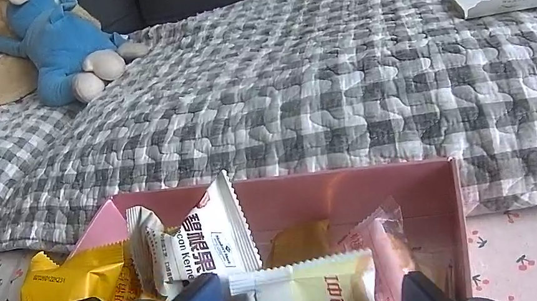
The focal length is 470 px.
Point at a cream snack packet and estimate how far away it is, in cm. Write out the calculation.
Position in the image: (212, 240)
Opposite edges: (134, 261), (245, 218)
Size in pixels = √((245 - 134)² + (261 - 218)²) = 119 px
Real size ≈ 6.3 cm
Depth = focal length · real size / size in pixels = 470 · 6.3 / 119 = 24.9 cm
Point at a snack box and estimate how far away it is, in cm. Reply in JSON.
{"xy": [424, 187], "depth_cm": 27.2}
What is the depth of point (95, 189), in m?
0.380
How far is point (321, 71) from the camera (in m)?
0.360
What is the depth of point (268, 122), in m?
0.344
